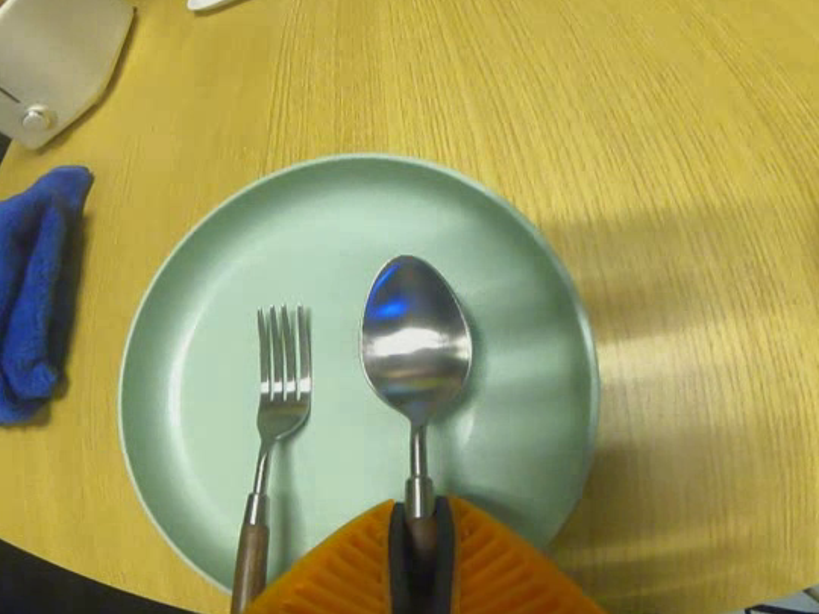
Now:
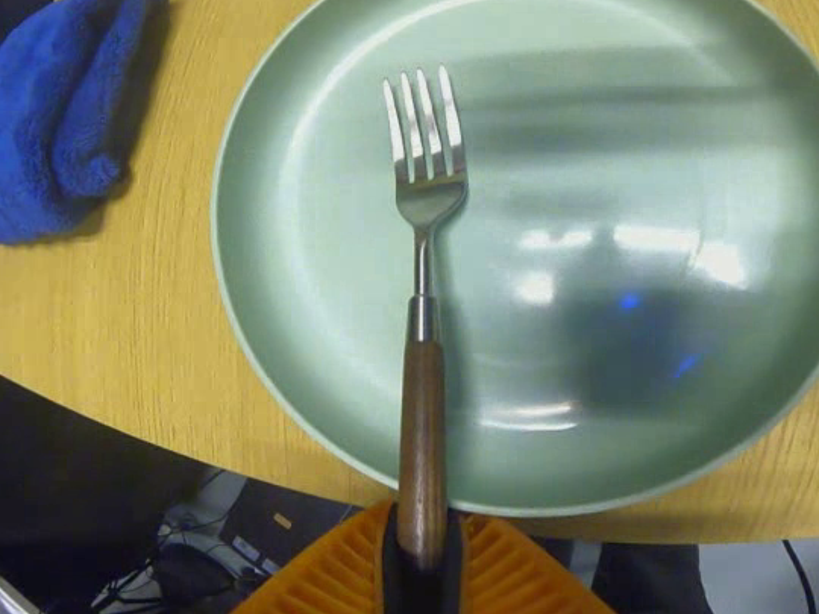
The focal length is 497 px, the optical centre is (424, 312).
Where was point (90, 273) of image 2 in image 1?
[43, 454]
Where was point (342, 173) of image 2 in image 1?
[213, 391]
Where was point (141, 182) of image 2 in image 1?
[76, 385]
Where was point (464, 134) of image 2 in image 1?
[299, 355]
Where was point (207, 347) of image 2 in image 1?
[140, 524]
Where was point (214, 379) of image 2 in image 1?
[148, 549]
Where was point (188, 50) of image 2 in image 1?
[102, 265]
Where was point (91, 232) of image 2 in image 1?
[41, 423]
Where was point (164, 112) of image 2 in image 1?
[88, 322]
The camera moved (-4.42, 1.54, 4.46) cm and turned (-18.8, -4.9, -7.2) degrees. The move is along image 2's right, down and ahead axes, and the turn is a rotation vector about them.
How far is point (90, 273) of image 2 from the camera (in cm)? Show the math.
Match in image 1: (43, 454)
Lens distortion: too large to triangulate
Depth by eye ≈ 23.1 cm
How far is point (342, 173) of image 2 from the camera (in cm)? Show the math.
Match in image 1: (213, 391)
Lens distortion: too large to triangulate
Depth by eye ≈ 16.2 cm
